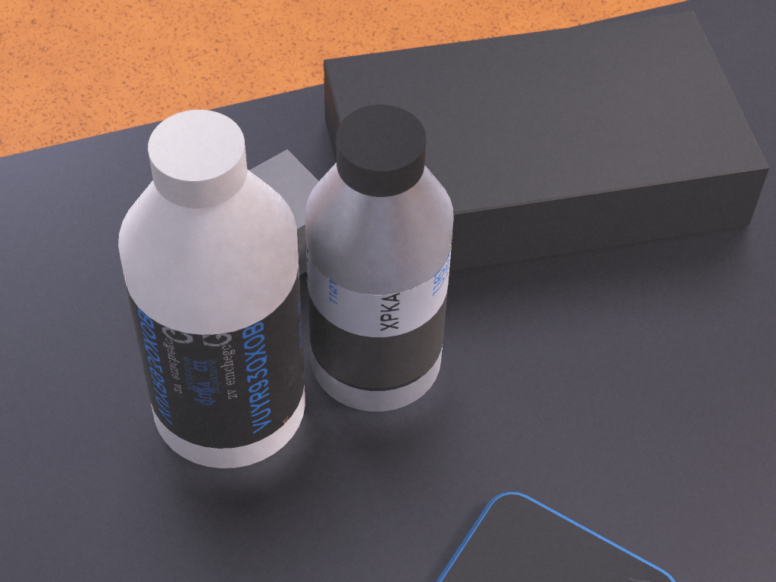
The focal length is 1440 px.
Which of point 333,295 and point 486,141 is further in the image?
point 486,141

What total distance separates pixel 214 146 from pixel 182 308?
56 millimetres

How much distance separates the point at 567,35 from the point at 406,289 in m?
0.191

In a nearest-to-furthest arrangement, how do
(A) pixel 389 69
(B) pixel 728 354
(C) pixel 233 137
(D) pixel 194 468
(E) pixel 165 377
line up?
1. (C) pixel 233 137
2. (E) pixel 165 377
3. (D) pixel 194 468
4. (B) pixel 728 354
5. (A) pixel 389 69

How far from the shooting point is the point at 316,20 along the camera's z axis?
177.9 cm

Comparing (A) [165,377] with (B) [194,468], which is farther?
(B) [194,468]

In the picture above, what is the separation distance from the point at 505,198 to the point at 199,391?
15.5cm

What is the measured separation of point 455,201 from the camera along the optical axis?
583mm

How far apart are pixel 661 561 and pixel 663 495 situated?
28 mm

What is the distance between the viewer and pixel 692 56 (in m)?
0.635

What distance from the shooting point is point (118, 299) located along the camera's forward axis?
0.598 m

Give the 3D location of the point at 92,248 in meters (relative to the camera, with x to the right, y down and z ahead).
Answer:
(-0.126, -0.018, 0.614)

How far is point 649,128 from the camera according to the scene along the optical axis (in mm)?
609

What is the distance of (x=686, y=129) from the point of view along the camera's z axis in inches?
23.97

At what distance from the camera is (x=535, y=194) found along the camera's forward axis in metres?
0.586

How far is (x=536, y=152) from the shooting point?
1.966ft

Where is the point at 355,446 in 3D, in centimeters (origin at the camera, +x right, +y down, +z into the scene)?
(-1.3, 6.0, 55.8)

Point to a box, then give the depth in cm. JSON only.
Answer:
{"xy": [568, 135], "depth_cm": 60.6}
